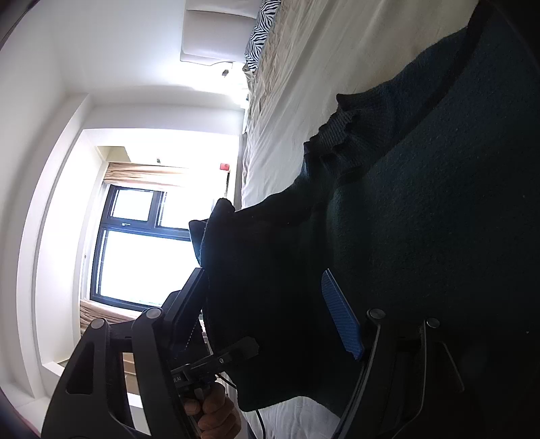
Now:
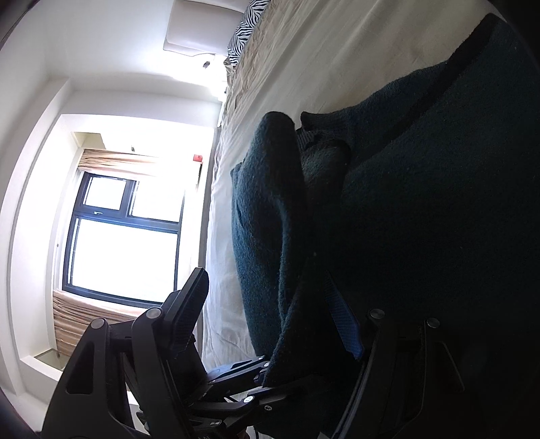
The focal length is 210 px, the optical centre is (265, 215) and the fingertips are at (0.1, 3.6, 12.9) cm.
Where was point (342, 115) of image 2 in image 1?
[379, 90]
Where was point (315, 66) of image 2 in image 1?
[341, 52]
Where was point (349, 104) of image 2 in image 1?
[385, 80]
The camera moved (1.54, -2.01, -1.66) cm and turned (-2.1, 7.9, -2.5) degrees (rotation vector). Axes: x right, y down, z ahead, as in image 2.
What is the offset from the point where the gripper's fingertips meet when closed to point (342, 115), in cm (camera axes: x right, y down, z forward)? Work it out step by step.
Match in image 1: (379, 90)
Lens distortion: too large to triangulate
Estimated depth ≈ 16.9 cm
Right of the camera ≈ 7.1 cm
Down from the camera ≈ -9.3 cm
From the fingertips = (right, down, depth) - fingertips = (7.1, -9.3, 16.9) - (0.1, 3.6, 12.9) = (7.0, -12.9, 4.0) cm
Between the fingers? no
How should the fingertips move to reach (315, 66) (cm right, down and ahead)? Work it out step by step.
Match in image 1: (341, 52)
Lens distortion: too large to triangulate
Estimated depth ≈ 22.7 cm
Right of the camera ≈ 6.8 cm
Down from the camera ≈ -20.4 cm
From the fingertips = (right, down, depth) - fingertips = (6.8, -20.4, 22.7) - (0.1, 3.6, 12.9) = (6.7, -24.0, 9.8) cm
Between the fingers? no
